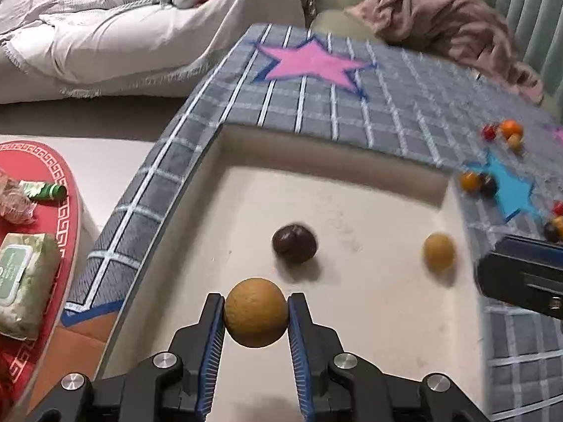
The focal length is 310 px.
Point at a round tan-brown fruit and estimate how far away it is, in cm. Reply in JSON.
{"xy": [254, 313], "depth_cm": 10.6}
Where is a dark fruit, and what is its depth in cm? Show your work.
Location: (293, 241)
Edge pixels: (279, 228), (309, 258)
Apparent span = √((309 − 279)² + (258 − 228)²) = 42 px
True span ≈ 2.7 cm
Distance = focal length × true span ÷ apparent span = 310 × 2.7 ÷ 42 = 19.9 cm
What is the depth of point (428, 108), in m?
0.36
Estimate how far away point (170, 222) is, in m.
0.19
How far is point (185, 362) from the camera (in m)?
0.08
